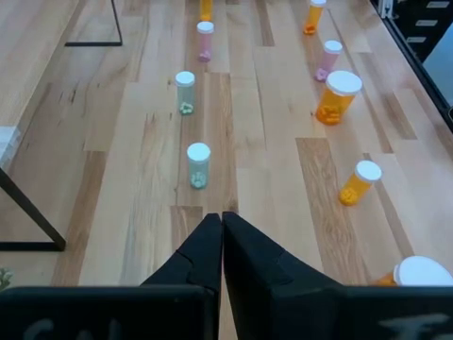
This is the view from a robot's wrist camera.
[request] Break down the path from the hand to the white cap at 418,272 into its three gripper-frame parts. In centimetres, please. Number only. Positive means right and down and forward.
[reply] [+18.8, +11.7, +12.4]
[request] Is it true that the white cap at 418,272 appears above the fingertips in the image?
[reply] no
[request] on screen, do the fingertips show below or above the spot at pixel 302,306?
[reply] above
